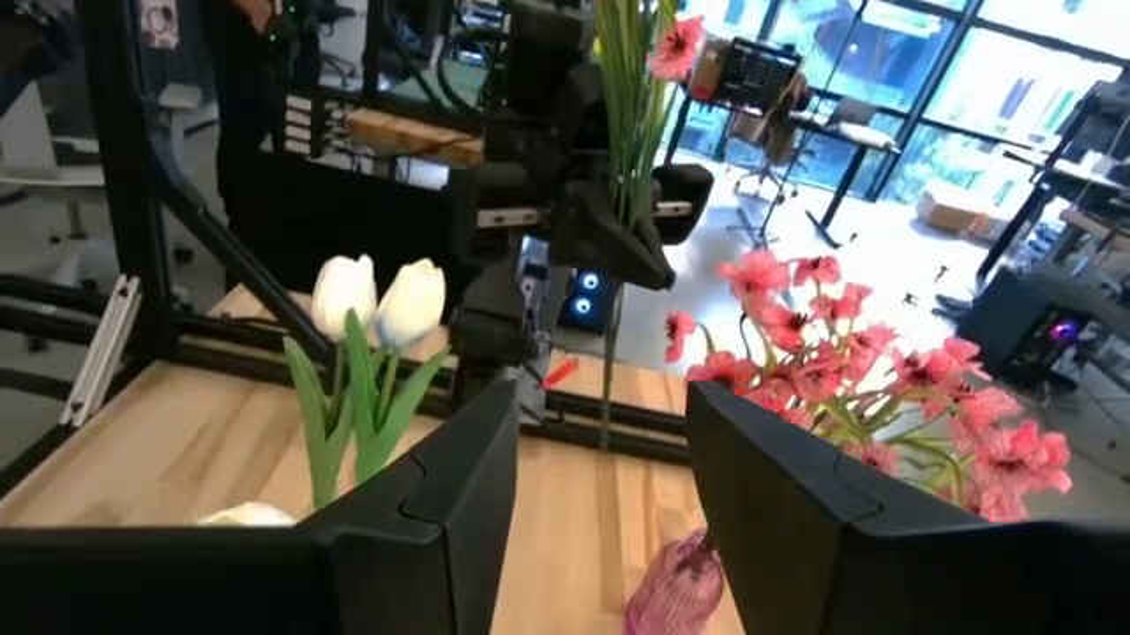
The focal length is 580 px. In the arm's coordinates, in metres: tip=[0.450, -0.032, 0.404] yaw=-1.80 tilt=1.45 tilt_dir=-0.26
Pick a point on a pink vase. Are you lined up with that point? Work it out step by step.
Pink vase: at (673, 605)
Going straight down, the gripper lands: below the image
Offset right in the image ~ 0.159 m
Offset up in the image ~ 0.203 m
Image right, in the arm's axes = (cos(yaw), sin(yaw)) = (cos(-1.80), sin(-1.80)) = (-0.227, -0.974)
Image up, in the arm's axes = (-sin(yaw), cos(yaw)) = (0.974, -0.227)
Move = offset right * image right + offset up * image up = 0.159 * (-0.227, -0.974) + 0.203 * (0.974, -0.227) = (0.162, -0.201) m
Target = tip + move = (0.450, -0.032) + (0.162, -0.201) = (0.612, -0.233) m
Distance to move = sqrt(0.162**2 + (-0.201)**2) = 0.258 m
Lined up (within 0.02 m)? 0.258 >= 0.02, so no
